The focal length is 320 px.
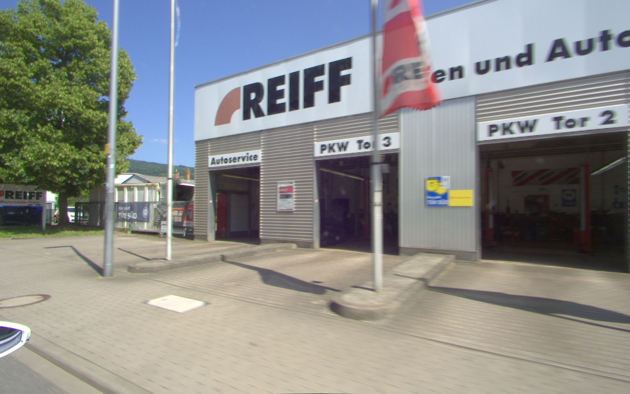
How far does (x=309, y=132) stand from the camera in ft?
37.2

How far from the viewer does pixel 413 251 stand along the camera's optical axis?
9321 millimetres

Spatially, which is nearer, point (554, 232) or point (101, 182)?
point (554, 232)

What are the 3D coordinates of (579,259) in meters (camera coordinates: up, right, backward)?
(-1.57, 7.69, -9.38)

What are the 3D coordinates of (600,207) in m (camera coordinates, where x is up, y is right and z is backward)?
(-0.19, 12.60, -14.23)

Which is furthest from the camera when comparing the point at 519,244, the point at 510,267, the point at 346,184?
the point at 346,184

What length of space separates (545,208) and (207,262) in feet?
50.7

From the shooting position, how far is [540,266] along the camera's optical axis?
7.97m

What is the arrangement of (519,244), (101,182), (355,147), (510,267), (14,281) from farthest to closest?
1. (101,182)
2. (519,244)
3. (355,147)
4. (510,267)
5. (14,281)

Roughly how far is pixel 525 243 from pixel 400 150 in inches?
356

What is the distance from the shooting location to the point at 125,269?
7229mm

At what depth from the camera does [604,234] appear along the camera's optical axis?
13.6 meters

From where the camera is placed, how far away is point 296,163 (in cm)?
1163

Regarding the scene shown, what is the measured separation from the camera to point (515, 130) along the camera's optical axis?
26.5ft

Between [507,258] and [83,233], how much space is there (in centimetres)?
1807

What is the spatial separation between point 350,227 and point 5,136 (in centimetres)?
1731

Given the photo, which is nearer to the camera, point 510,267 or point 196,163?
point 510,267

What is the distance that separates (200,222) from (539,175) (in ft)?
52.5

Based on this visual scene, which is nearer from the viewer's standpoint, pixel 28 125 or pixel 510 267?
pixel 510 267

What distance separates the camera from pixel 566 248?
12506mm

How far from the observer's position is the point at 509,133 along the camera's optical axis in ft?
26.6

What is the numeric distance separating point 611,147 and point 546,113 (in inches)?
379

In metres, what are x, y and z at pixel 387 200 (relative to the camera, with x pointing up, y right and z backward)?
(0.18, 4.33, -19.28)
